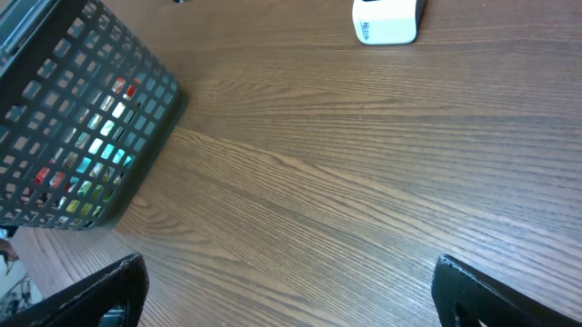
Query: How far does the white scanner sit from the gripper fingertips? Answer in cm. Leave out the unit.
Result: 41.1
